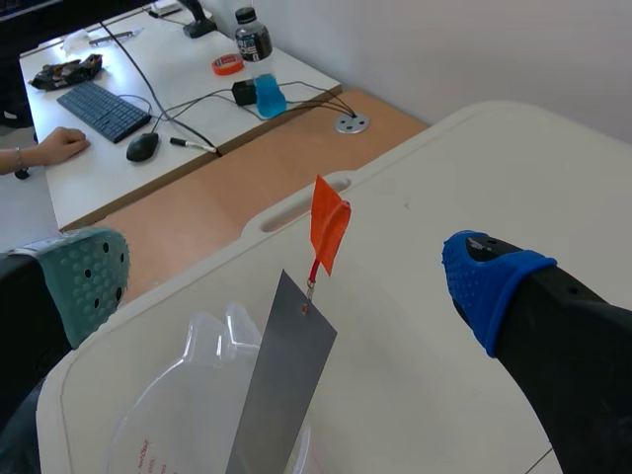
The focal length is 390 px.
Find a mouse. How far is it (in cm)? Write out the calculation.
Position in the image: (141, 148)
Endpoints: (128, 147), (156, 147)
Size in pixels = 156 - 128 = 28 px
True size ≈ 5.9 cm
Depth = focal length × true size / size in pixels = 390 × 5.9 / 28 = 82.2 cm
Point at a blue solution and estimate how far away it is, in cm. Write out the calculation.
Position in the image: (271, 99)
Endpoints: (258, 77), (277, 115)
Size in pixels = √((277 - 258)² + (115 - 77)²) = 42 px
True size ≈ 9.0 cm
Depth = focal length × true size / size in pixels = 390 × 9.0 / 42 = 83.6 cm
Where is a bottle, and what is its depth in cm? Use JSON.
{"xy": [251, 35], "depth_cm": 74.9}
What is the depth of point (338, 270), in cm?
32.7
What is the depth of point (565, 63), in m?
0.494
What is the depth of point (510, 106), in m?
0.424
